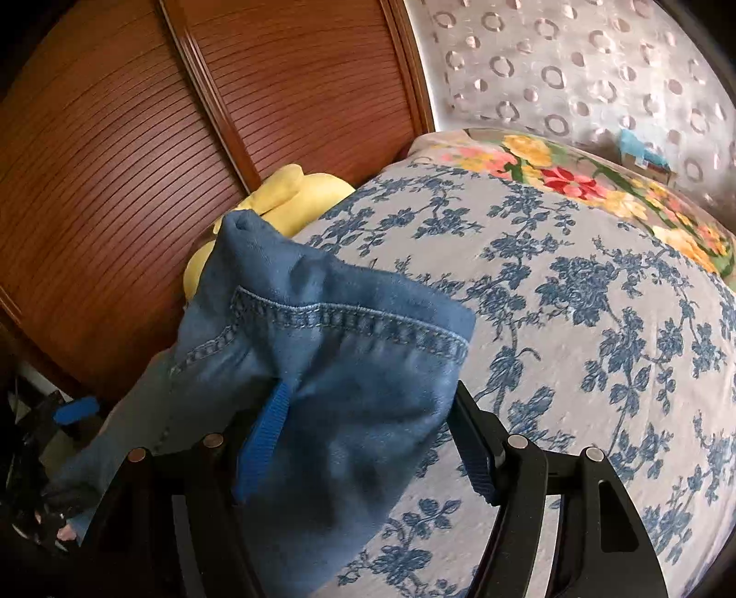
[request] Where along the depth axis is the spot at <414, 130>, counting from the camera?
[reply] Approx. 902 millimetres
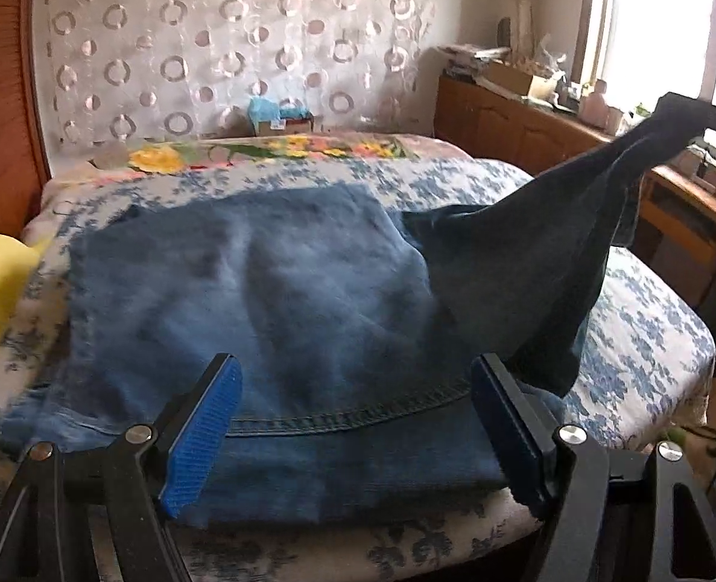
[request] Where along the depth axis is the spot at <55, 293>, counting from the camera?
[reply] Approx. 246 millimetres
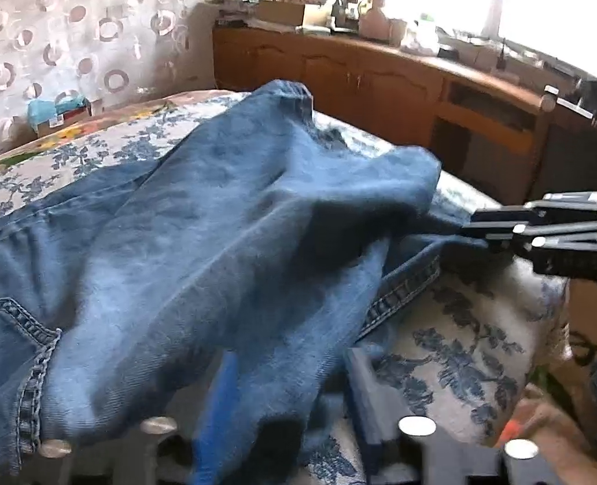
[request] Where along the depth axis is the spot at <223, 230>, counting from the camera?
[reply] Approx. 196 millimetres
